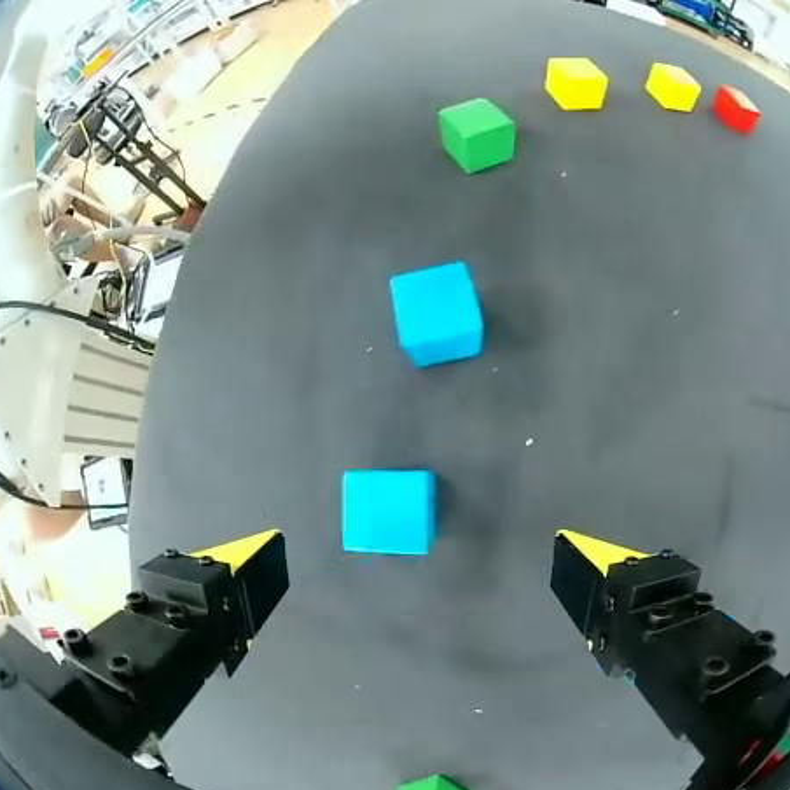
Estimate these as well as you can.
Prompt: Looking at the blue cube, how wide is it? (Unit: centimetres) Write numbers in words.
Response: three centimetres

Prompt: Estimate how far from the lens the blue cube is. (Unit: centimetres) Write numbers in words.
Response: twelve centimetres

